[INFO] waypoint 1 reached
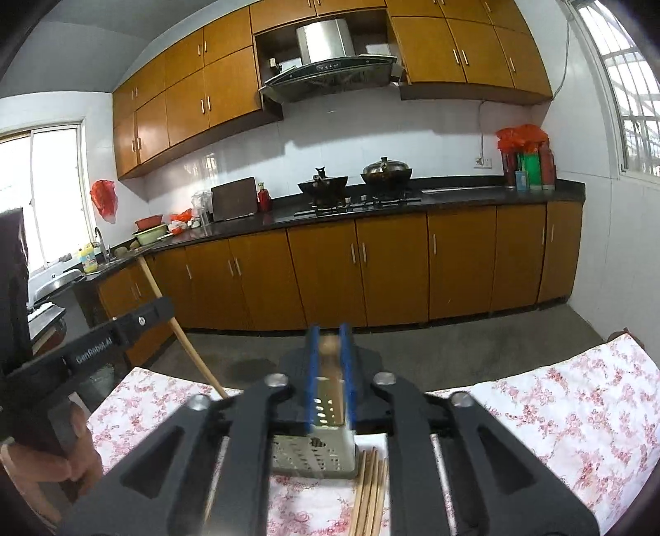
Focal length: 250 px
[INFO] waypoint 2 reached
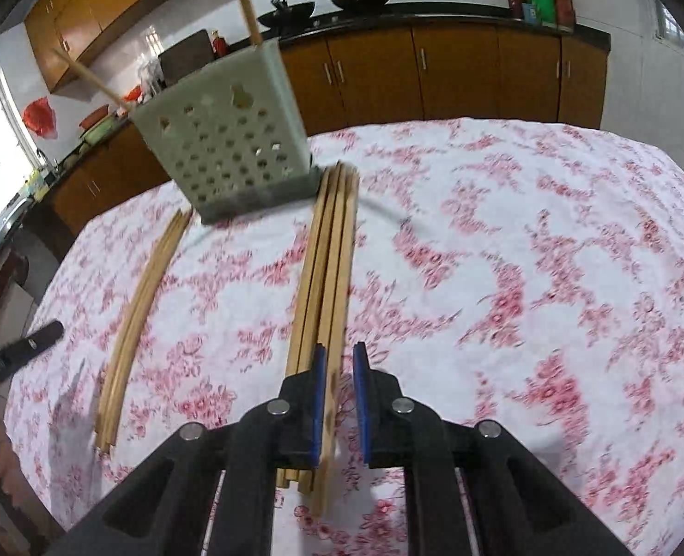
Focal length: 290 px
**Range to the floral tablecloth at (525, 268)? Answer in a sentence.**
The floral tablecloth at (525, 268) sits about 0.16 meters away.

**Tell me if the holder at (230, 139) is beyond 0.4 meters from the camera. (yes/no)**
No

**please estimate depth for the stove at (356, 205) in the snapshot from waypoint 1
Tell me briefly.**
Close to 1.36 meters.

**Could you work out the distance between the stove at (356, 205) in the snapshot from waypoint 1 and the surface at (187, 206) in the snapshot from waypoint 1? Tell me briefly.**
Close to 1.64 meters.

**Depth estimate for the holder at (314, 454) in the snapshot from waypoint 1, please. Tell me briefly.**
Somewhere near 0.21 meters.

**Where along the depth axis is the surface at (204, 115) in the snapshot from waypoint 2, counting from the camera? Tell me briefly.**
Looks like 0.18 meters.

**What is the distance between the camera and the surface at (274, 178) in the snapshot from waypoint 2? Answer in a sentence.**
The camera is 0.24 meters from the surface at (274, 178) in the snapshot from waypoint 2.

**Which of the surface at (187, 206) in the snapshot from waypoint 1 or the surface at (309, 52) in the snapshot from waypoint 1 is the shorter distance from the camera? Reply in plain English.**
Going with the surface at (309, 52) in the snapshot from waypoint 1.

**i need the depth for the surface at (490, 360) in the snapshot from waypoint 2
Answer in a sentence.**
It's roughly 0.13 meters from the lens.

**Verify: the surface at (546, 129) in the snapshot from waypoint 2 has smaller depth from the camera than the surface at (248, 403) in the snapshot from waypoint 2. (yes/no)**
No

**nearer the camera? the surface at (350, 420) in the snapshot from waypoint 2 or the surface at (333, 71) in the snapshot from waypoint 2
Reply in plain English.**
Going with the surface at (350, 420) in the snapshot from waypoint 2.

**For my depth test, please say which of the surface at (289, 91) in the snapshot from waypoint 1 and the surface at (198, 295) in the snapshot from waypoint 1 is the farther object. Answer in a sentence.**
The farther one is the surface at (198, 295) in the snapshot from waypoint 1.

